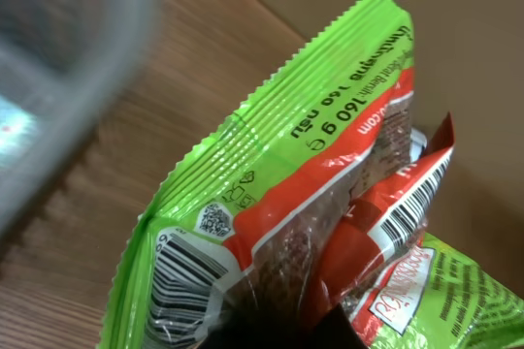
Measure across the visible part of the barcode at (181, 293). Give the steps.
Actual size ≈ 1.3 cm
Endpoints: (152, 289), (209, 298)
Size in the image = √((209 − 152)² + (298 − 289)²) = 58 px
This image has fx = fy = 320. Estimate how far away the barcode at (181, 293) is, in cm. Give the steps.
Depth = focal length × actual size / size in the image = 320 × 1.3 / 58 = 7.2 cm
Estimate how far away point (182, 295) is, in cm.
7.4
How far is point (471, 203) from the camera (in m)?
0.75
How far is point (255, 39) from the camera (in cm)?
50.2
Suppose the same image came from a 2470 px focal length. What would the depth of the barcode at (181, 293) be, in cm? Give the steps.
Depth = focal length × actual size / size in the image = 2470 × 1.3 / 58 = 55.4 cm
